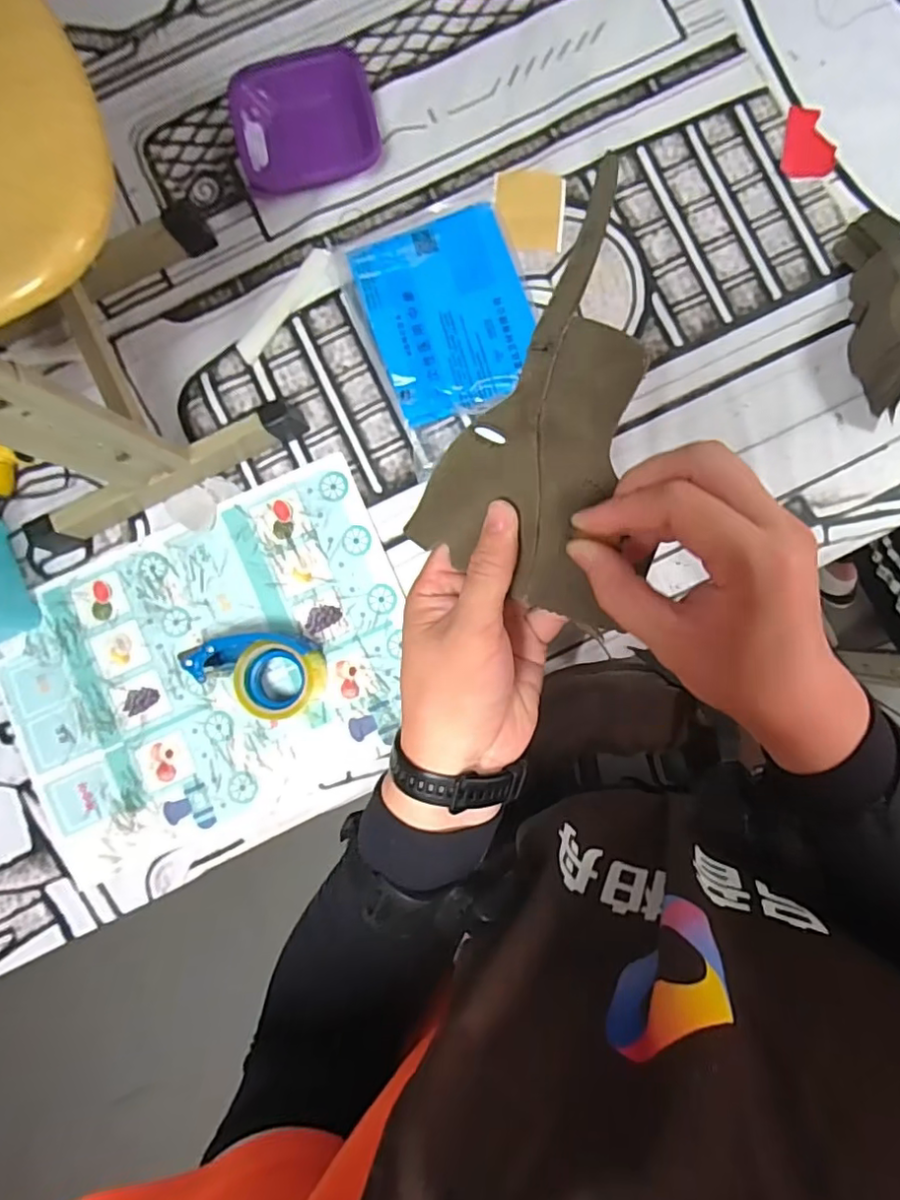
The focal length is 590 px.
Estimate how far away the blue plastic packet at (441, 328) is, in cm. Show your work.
Edges: (417, 227), (488, 406)
Real size ≈ 26.3 cm
Size in pixels = √((488 - 417)² + (406 - 227)²) = 193 px
Distance = focal length · real size / size in pixels = 590 · 26.3 / 193 = 80.4 cm
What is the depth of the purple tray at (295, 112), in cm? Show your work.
Edges: (234, 139), (375, 104)
Real size ≈ 20.2 cm
Size in pixels = √((375 - 234)² + (139 - 104)²) = 145 px
Distance = focal length · real size / size in pixels = 590 · 20.2 / 145 = 82.2 cm
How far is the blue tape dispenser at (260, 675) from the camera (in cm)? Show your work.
Edges: (179, 662), (325, 662)
Real size ≈ 19.3 cm
Size in pixels = 325 - 179 = 146 px
Distance = focal length · real size / size in pixels = 590 · 19.3 / 146 = 78.0 cm
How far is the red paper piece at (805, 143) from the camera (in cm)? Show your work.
Edges: (800, 105), (800, 181)
Real size ≈ 10.5 cm
Size in pixels = 181 - 105 = 76 px
Distance = focal length · real size / size in pixels = 590 · 10.5 / 76 = 81.5 cm
